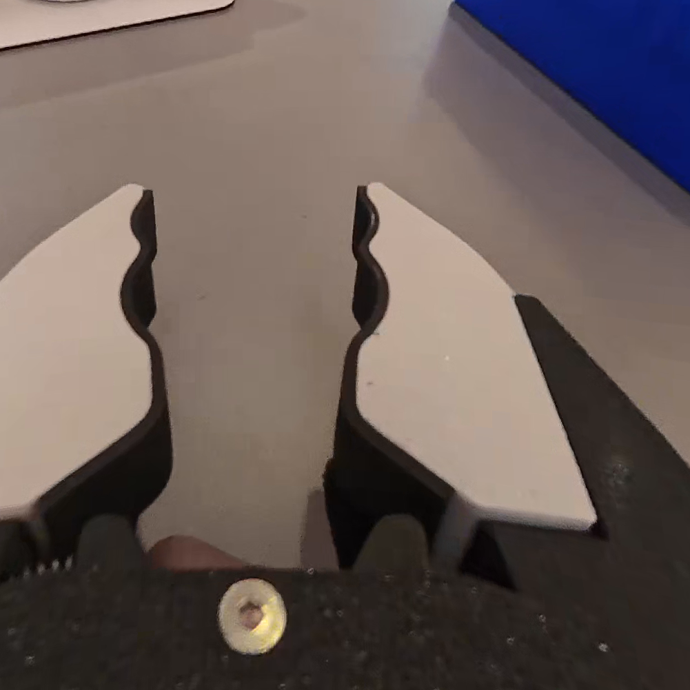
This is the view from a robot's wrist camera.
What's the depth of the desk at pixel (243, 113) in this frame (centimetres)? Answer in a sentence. Judging by eye, the desk at pixel (243, 113) is 30.1 cm from the camera.
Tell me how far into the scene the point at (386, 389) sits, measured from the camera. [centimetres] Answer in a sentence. Relative to the camera, the point at (386, 389) sits at a depth of 8.0 cm.
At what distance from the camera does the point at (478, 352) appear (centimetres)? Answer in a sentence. The point at (478, 352) lies at roughly 8.7 cm from the camera.
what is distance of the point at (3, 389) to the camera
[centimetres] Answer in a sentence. In this image, the depth of the point at (3, 389) is roughly 7.1 cm.
